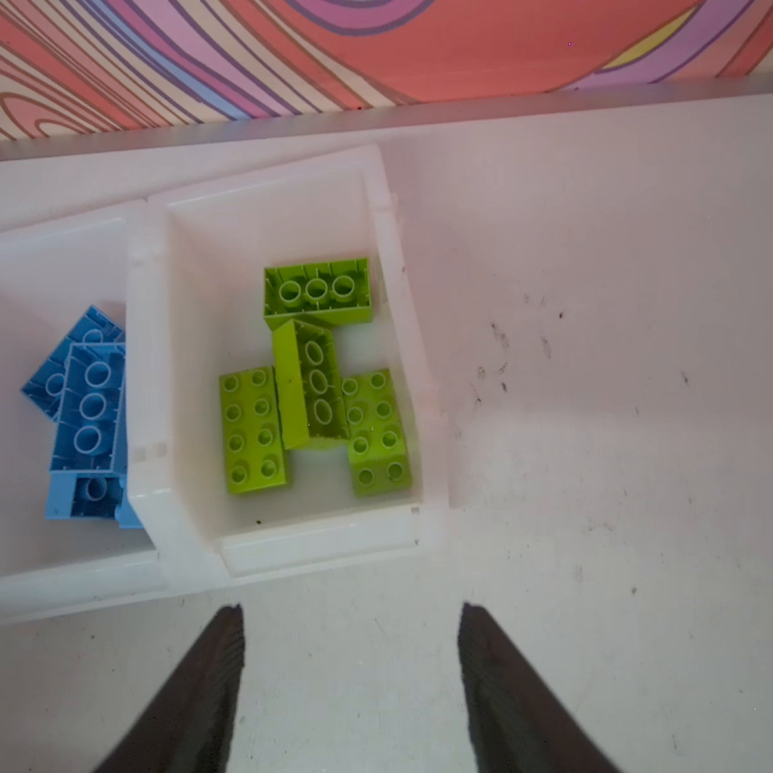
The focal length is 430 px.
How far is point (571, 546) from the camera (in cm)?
22.5
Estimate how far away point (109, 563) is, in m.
0.207
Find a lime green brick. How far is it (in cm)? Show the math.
Location: (319, 294)
Endpoints: (313, 263), (318, 323)
Size in the image = √((318 - 313)² + (323 - 263)²) = 60 px
Physical size ≈ 3.8 cm
Distance from the camera = focal length · physical size / size in the image = 430 · 3.8 / 60 = 27.2 cm
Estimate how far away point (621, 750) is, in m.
0.199
